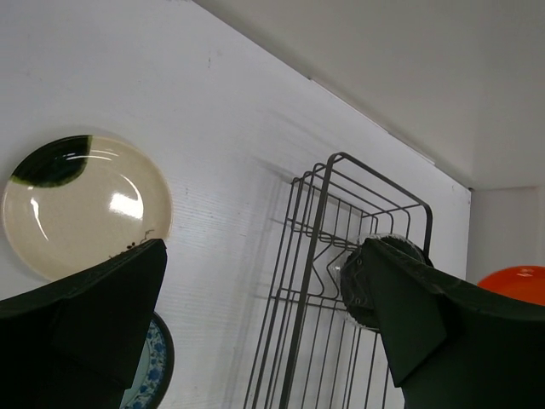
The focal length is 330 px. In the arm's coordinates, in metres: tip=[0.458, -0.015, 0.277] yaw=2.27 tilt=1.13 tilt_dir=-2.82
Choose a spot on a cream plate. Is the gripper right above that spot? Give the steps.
Cream plate: at (88, 198)
Going straight down, the gripper lands at: (119, 246)
Gap right in the image ≈ -0.033 m
Gap up in the image ≈ 0.050 m
Image right, in the arm's axes = (cos(yaw), sin(yaw)) = (cos(2.27), sin(2.27)) = (-0.644, 0.765)
Image up, in the arm's axes = (-sin(yaw), cos(yaw)) = (-0.765, -0.644)
Move = gap right × image right + gap up × image up = -0.033 × (-0.644, 0.765) + 0.050 × (-0.765, -0.644) = (-0.017, -0.057) m
New position = tip + move = (0.458, -0.015) + (-0.017, -0.057) = (0.441, -0.072) m
Distance to move = √((-0.017)² + (-0.057)²) = 0.059 m
Lined up (within 0.02 m)? 0.059 ≥ 0.02, so no
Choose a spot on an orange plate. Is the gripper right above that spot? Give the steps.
Orange plate: at (521, 283)
Going straight down, the gripper lands at: (119, 246)
Gap right in the image ≈ 0.372 m
Gap up in the image ≈ -0.047 m
Image right, in the arm's axes = (cos(yaw), sin(yaw)) = (cos(2.27), sin(2.27)) = (-0.644, 0.765)
Image up, in the arm's axes = (-sin(yaw), cos(yaw)) = (-0.765, -0.644)
Move = gap right × image right + gap up × image up = 0.372 × (-0.644, 0.765) + (-0.047) × (-0.765, -0.644) = (-0.204, 0.315) m
New position = tip + move = (0.458, -0.015) + (-0.204, 0.315) = (0.254, 0.300) m
Distance to move = √((-0.204)² + 0.315²) = 0.375 m
Lined up (within 0.02 m)? 0.375 ≥ 0.02, so no
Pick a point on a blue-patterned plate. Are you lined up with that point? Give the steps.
Blue-patterned plate: at (154, 372)
Going straight down, the gripper lands at: (119, 246)
Gap right in the image ≈ 0.040 m
Gap up in the image ≈ -0.137 m
Image right, in the arm's axes = (cos(yaw), sin(yaw)) = (cos(2.27), sin(2.27)) = (-0.644, 0.765)
Image up, in the arm's axes = (-sin(yaw), cos(yaw)) = (-0.765, -0.644)
Move = gap right × image right + gap up × image up = 0.040 × (-0.644, 0.765) + (-0.137) × (-0.765, -0.644) = (0.079, 0.119) m
New position = tip + move = (0.458, -0.015) + (0.079, 0.119) = (0.537, 0.104) m
Distance to move = √(0.079² + 0.119²) = 0.143 m
Lined up (within 0.02 m)? 0.143 ≥ 0.02, so no
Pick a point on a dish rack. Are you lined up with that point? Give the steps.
Dish rack: at (317, 360)
Going straight down, the gripper lands at: (119, 246)
Gap right in the image ≈ 0.299 m
Gap up in the image ≈ -0.180 m
Image right, in the arm's axes = (cos(yaw), sin(yaw)) = (cos(2.27), sin(2.27)) = (-0.644, 0.765)
Image up, in the arm's axes = (-sin(yaw), cos(yaw)) = (-0.765, -0.644)
Move = gap right × image right + gap up × image up = 0.299 × (-0.644, 0.765) + (-0.180) × (-0.765, -0.644) = (-0.055, 0.345) m
New position = tip + move = (0.458, -0.015) + (-0.055, 0.345) = (0.403, 0.330) m
Distance to move = √((-0.055)² + 0.345²) = 0.349 m
Lined up (within 0.02 m)? 0.349 ≥ 0.02, so no
